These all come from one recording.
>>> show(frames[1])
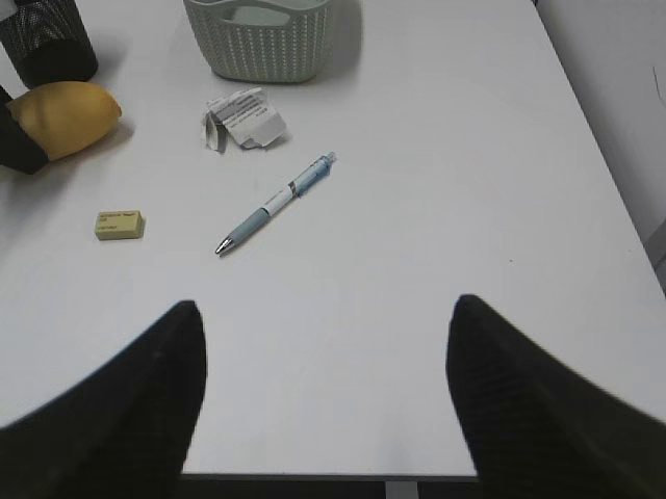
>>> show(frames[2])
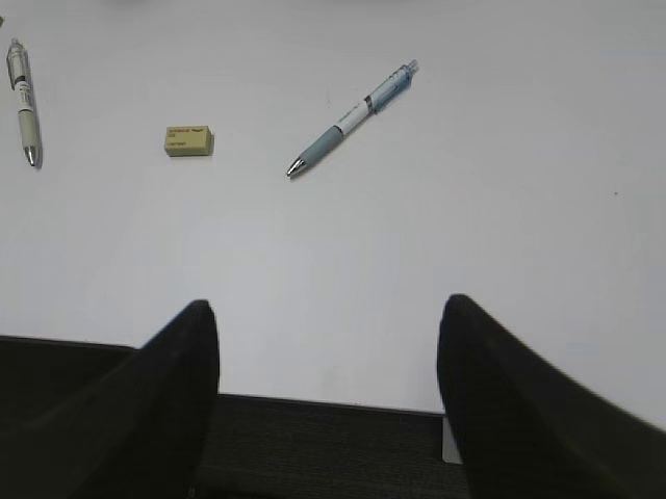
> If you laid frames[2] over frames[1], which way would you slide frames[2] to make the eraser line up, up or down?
Down.
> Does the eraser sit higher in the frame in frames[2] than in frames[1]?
Yes.
